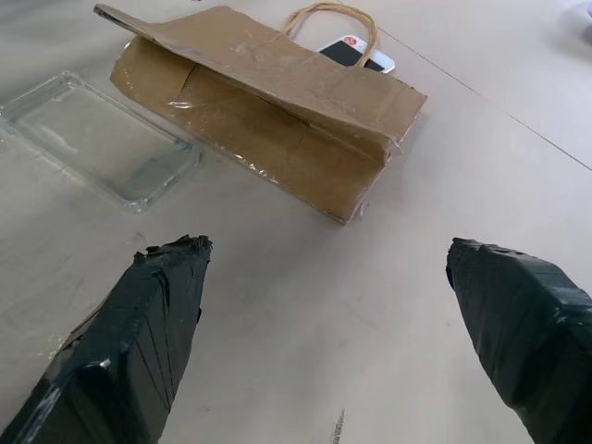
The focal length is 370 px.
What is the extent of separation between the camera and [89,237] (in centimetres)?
19.7

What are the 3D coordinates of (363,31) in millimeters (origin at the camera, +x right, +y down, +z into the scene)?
(66, -175, 336)

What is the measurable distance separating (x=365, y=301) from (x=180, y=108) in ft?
0.576

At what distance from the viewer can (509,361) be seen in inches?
2.86

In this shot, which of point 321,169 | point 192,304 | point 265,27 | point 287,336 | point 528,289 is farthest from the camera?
point 265,27

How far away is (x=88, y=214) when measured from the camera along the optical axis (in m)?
0.205

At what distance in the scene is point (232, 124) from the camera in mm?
244

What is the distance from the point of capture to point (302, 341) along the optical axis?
0.176 metres

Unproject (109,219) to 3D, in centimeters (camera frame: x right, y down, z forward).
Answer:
(-10.3, -0.1, 20.5)

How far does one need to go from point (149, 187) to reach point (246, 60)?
0.120m

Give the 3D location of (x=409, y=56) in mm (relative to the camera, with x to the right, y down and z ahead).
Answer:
(103, -145, 320)

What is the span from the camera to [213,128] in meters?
0.245

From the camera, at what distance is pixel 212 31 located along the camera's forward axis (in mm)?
281

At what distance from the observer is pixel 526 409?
0.069m

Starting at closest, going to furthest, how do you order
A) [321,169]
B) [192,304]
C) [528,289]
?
[528,289] → [192,304] → [321,169]

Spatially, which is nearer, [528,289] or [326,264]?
[528,289]

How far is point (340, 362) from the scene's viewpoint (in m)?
0.172

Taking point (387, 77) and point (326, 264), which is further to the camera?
point (387, 77)

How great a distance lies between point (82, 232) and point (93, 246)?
11mm

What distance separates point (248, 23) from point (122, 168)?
16.2 centimetres

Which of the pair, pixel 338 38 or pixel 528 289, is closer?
pixel 528 289

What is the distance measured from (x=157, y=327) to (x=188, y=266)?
20 millimetres
